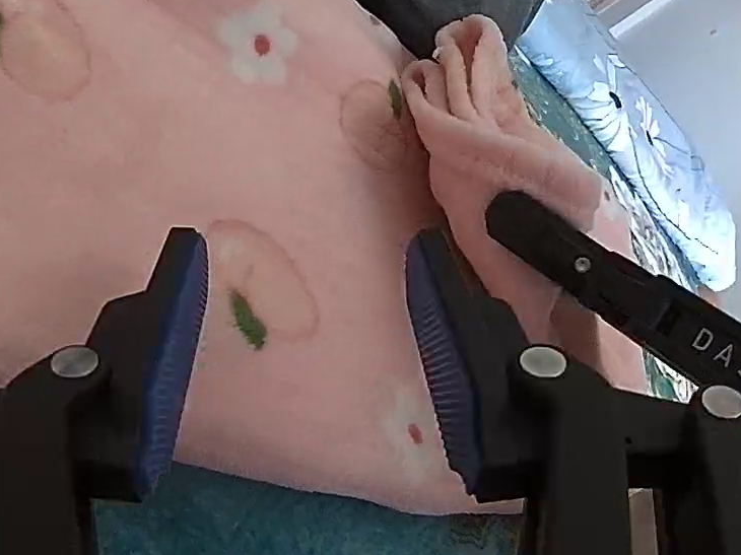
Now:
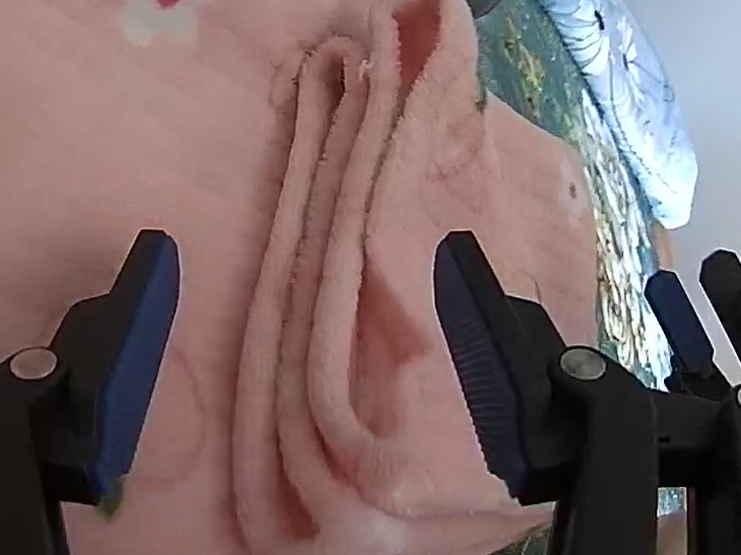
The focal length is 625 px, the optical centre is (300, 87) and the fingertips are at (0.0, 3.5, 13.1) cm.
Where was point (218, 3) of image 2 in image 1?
[297, 55]
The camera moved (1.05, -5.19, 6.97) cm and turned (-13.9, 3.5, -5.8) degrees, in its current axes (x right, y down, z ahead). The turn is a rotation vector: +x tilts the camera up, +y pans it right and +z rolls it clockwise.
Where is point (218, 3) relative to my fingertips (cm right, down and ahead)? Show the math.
Match in image 1: (297, 55)
Lens distortion: small
Without the rotation = (297, 55) rotated by (13.9, -3.5, 5.8) degrees = (269, -104)
Parallax in y = -104 - 3 = -107 px
Pixels from centre = -104 - 87 = -191 px
Depth = (focal length * move down - pixels from centre * move ahead) / parallax = (625 * (-5.19) - (-191) * 6.97) / (-107) = (-3243.75 - (-1331.27)) / (-107) = -1912.48 / (-107) = 17.9 cm
Right of the camera = (x - centre x) * depth / focal length = (218 - 300) * 17.9 / 625 = -2.3 cm
Down from the camera = (y - centre y) * depth / focal length = (3 - 87) * 17.9 / 625 = -2.4 cm
From the fingertips = (right, down, depth) - fingertips = (-2.3, -2.4, 17.9) - (0.0, 3.5, 13.1) = (-2.3, -5.9, 4.8) cm
Between the fingers? no
